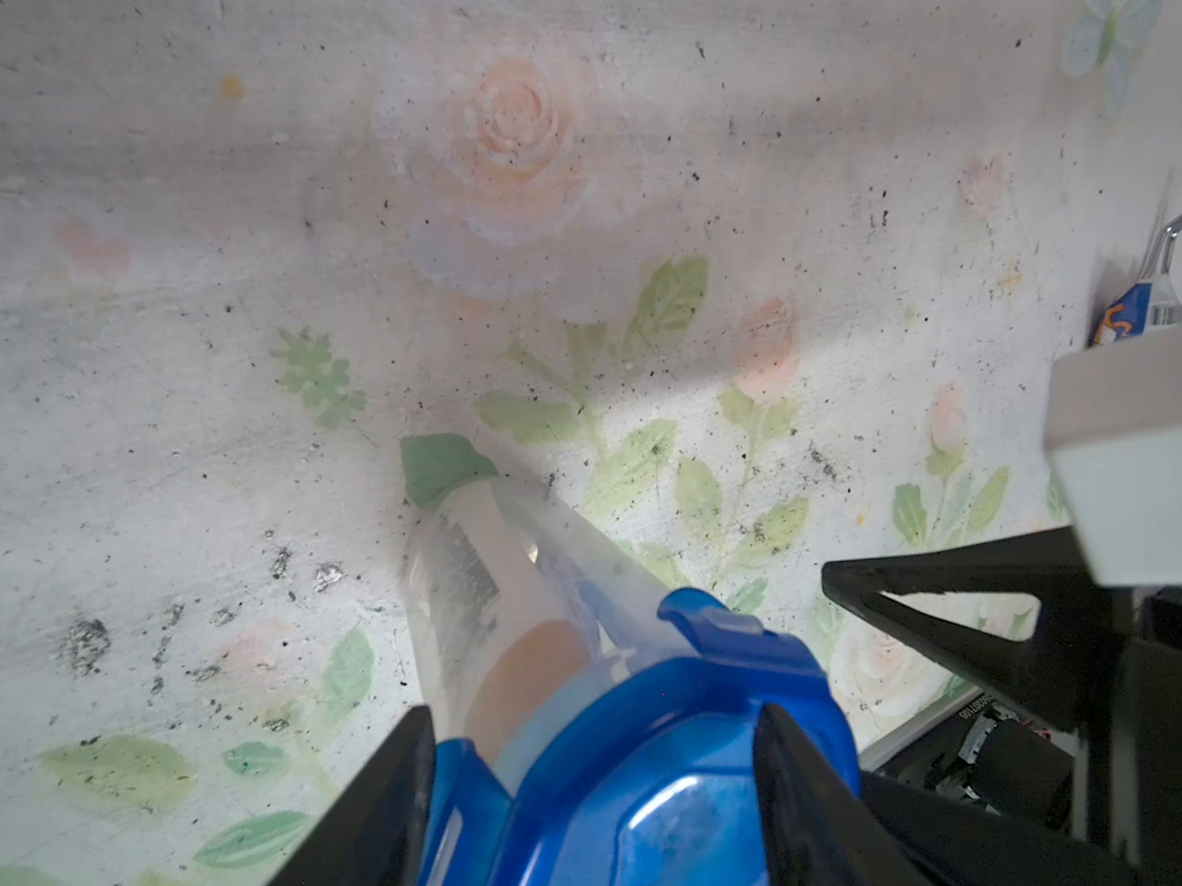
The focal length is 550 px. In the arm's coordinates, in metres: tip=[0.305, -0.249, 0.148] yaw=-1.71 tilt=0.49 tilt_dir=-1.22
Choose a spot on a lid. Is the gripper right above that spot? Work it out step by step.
Lid: at (642, 803)
Where the gripper would land: (452, 483)
Error right in the picture ≈ 0.004 m
Error up in the picture ≈ -0.008 m
Picture right, in the arm's axes = (cos(yaw), sin(yaw)) = (cos(-1.71), sin(-1.71)) = (-0.139, -0.990)
Picture up, in the arm's axes = (-sin(yaw), cos(yaw)) = (0.990, -0.139)
Move = error right · picture right + error up · picture up = 0.004 · (-0.139, -0.990) + (-0.008) · (0.990, -0.139) = (-0.008, -0.003) m
New position = tip + move = (0.305, -0.249) + (-0.008, -0.003) = (0.297, -0.252) m
Distance to move = √((-0.008)² + (-0.003)²) = 0.009 m
Lined up (within 0.02 m)? 0.009 < 0.02, so yes
